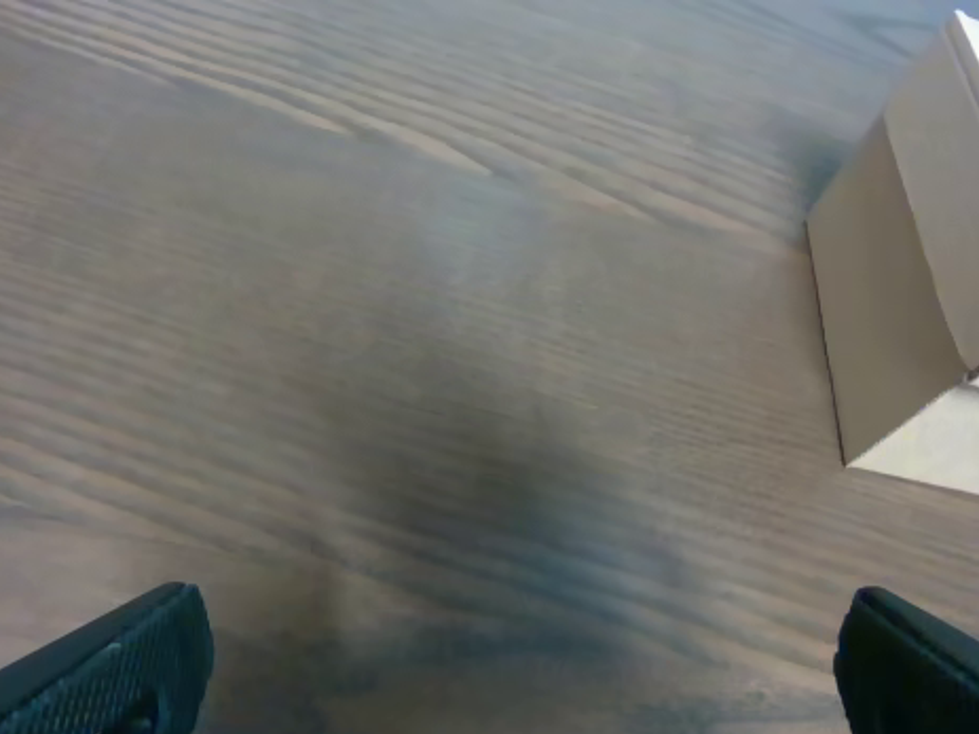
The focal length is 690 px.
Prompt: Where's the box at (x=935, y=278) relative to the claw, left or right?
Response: right

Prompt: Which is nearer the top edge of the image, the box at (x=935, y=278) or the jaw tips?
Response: the box at (x=935, y=278)

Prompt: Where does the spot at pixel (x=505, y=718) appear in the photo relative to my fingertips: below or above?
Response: below

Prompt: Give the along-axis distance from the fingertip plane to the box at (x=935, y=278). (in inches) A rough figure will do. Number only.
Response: 5

